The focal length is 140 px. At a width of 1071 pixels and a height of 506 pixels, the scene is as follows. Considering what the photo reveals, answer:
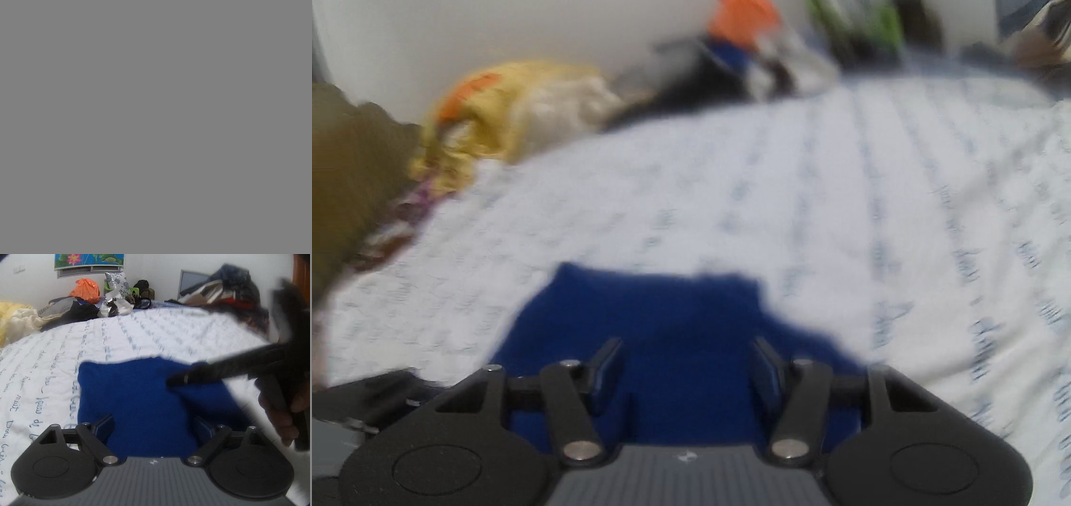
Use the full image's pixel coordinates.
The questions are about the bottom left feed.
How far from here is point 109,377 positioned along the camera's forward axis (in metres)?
0.20

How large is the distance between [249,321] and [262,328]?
0.680 ft

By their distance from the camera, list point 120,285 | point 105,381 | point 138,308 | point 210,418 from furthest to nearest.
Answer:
1. point 120,285
2. point 138,308
3. point 105,381
4. point 210,418

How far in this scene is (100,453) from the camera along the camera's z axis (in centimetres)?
6.4

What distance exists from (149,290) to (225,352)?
2.56 m

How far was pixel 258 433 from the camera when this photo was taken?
7.4cm

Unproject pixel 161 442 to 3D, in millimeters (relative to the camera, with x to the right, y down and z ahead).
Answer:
(9, 58, 136)

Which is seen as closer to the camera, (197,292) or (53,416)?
(53,416)

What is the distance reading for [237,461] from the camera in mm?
52

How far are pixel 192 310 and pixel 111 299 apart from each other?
44.9 centimetres

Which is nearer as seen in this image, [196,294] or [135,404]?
[135,404]

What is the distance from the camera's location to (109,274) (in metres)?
1.70

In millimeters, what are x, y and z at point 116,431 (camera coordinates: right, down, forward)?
(-38, 49, 140)

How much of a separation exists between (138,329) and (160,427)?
372 millimetres

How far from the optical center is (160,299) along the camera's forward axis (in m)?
2.35

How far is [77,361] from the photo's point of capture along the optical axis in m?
0.28

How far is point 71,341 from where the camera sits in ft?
1.18
